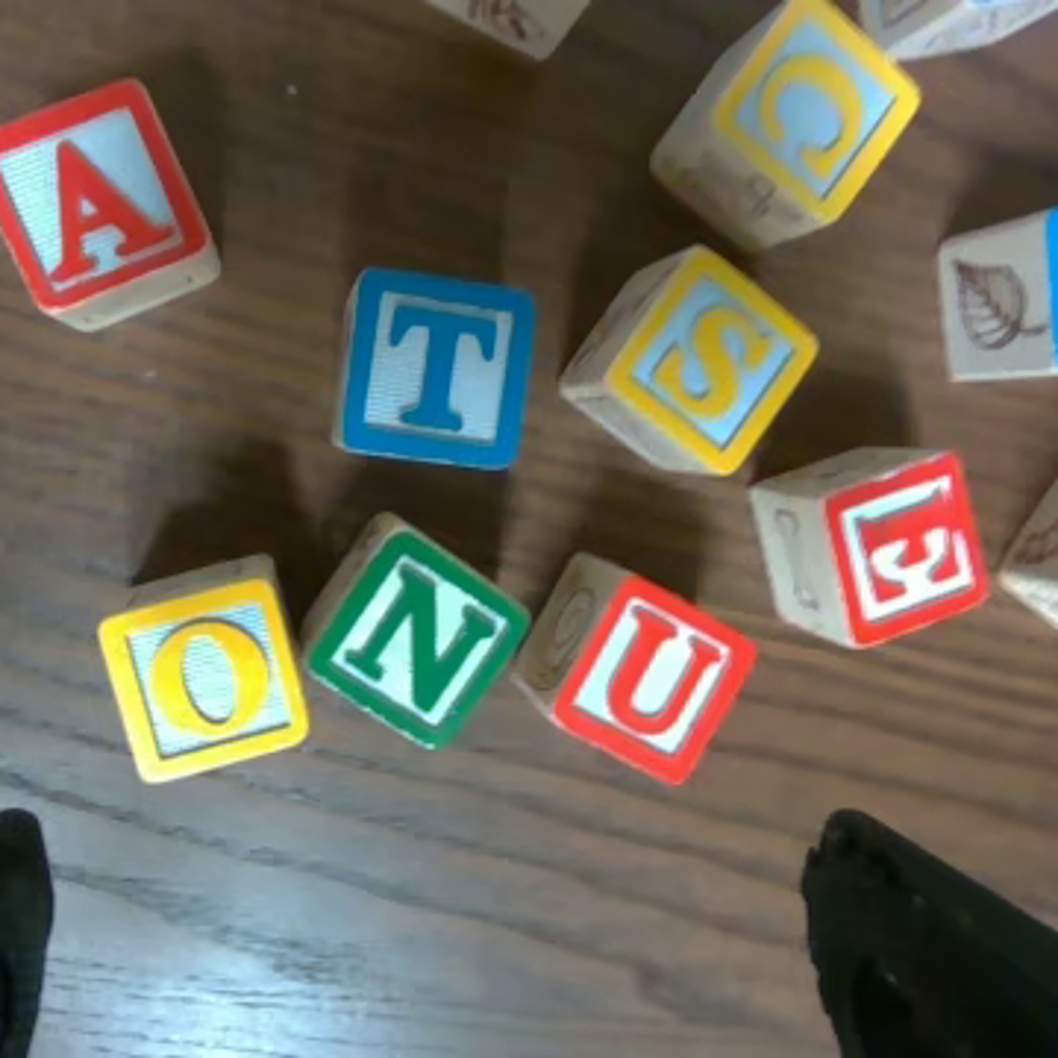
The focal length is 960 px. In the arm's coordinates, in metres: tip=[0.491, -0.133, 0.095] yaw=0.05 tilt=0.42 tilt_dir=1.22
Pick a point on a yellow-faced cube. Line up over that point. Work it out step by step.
Yellow-faced cube: pixel (195, 645)
Where the gripper would land: (346, 698)
Error right in the image ≈ -0.026 m
Error up in the image ≈ 0.009 m
Image right, in the arm's axes = (cos(yaw), sin(yaw)) = (cos(0.05), sin(0.05)) = (0.999, 0.050)
Image up, in the arm's axes = (-sin(yaw), cos(yaw)) = (-0.050, 0.999)
Move = error right * image right + error up * image up = -0.026 * (0.999, 0.050) + 0.009 * (-0.050, 0.999) = (-0.026, 0.008) m
Target = tip + move = (0.491, -0.133) + (-0.026, 0.008) = (0.465, -0.125) m
Length of the move = sqrt((-0.026)^2 + 0.008^2) = 0.027 m
Lined up to begin with (within 0.02 m)? 0.027 >= 0.02, so no
